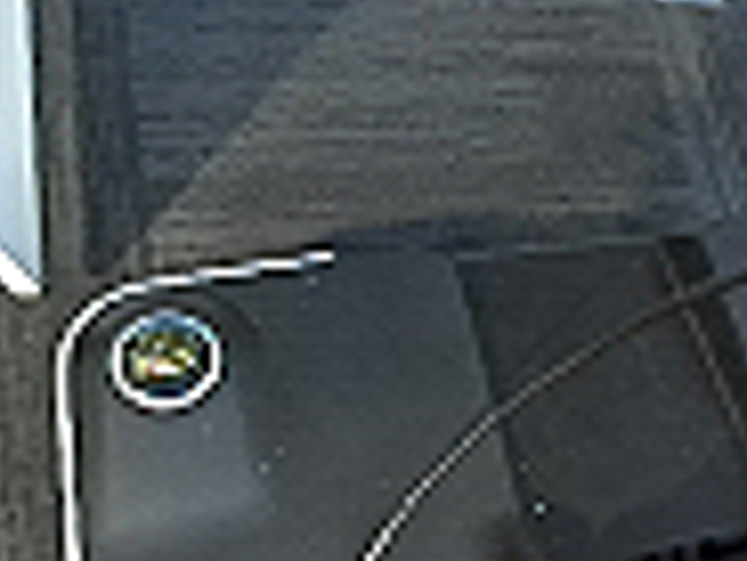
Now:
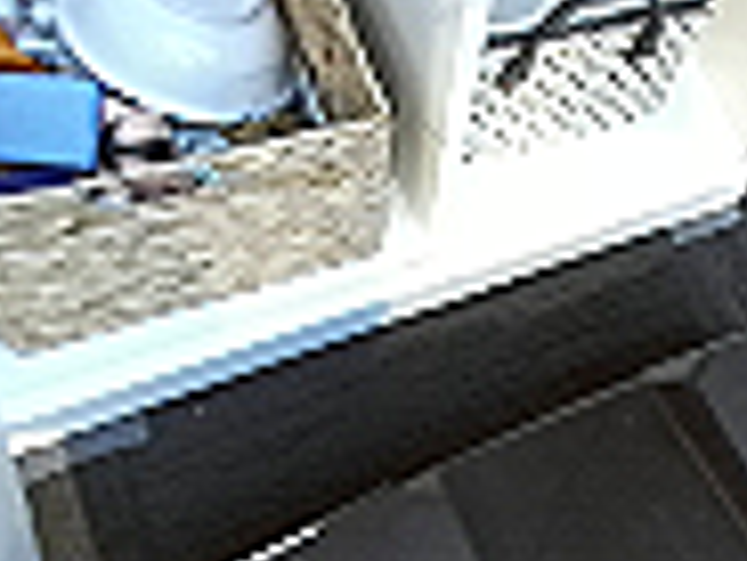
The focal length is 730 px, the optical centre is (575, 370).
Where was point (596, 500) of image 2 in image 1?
[589, 318]
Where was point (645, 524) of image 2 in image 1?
[628, 349]
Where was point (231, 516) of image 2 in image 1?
hidden
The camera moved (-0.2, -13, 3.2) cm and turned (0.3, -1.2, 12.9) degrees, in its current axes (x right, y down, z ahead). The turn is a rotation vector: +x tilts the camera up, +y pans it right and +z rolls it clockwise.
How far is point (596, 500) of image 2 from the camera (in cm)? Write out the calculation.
Match in image 1: (589, 318)
Lens distortion: small
Without the rotation = (589, 318) rotated by (-0.3, 1.2, -12.9) degrees = (593, 318)
Shift in y = 318 − 500 = -182 px
Pixels from centre = 318 − 370 = -52 px
Depth = (focal length × move down − pixels from centre × move ahead) / shift = (730 × (-13) − (-52) × 3.2) / (-182) = (-9490 − (-166.4)) / (-182) = -9323.6 / (-182) = 51.2 cm
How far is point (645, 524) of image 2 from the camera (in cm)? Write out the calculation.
Match in image 1: (628, 349)
Lens distortion: small
Without the rotation = (628, 349) rotated by (-0.3, 1.2, -12.9) degrees = (638, 340)
Shift in y = 340 − 524 = -184 px
Pixels from centre = 340 − 370 = -30 px
Depth = (focal length × move down − pixels from centre × move ahead) / shift = (730 × (-13) − (-30) × 3.2) / (-184) = (-9490 − (-96)) / (-184) = -9394 / (-184) = 51.1 cm
